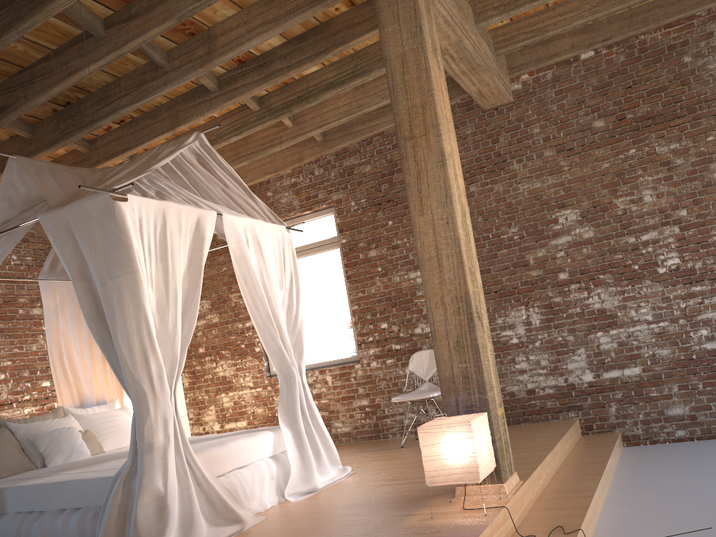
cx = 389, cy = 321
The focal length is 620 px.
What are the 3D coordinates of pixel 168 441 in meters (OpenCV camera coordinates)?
(-1.26, 0.68, 3.52)

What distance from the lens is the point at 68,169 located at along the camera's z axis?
4.37 meters

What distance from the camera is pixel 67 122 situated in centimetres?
528

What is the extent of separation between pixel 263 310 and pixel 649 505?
2960 millimetres

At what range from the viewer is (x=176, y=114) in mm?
5528

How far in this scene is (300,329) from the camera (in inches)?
195

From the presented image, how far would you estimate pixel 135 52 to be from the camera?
4.73m

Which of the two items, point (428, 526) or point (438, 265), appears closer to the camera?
point (428, 526)

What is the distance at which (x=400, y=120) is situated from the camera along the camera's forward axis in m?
3.74

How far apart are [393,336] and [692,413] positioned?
9.79 feet

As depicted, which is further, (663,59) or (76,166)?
(76,166)

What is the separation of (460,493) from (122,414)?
3.58 meters

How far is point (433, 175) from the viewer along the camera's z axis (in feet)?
12.0

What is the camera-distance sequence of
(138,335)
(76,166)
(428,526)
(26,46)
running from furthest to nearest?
(76,166) > (26,46) > (138,335) > (428,526)

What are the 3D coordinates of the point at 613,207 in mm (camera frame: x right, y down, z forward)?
(2078, -1061, 5714)

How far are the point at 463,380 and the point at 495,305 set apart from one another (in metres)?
2.72

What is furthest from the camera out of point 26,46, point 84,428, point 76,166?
point 76,166

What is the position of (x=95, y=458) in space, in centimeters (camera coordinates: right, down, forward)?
(-230, 107, 484)

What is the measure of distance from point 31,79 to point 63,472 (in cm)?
289

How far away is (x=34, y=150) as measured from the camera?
5464mm

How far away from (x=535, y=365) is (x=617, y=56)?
117 inches

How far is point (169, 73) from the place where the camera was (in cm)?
479

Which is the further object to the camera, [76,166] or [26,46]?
[76,166]
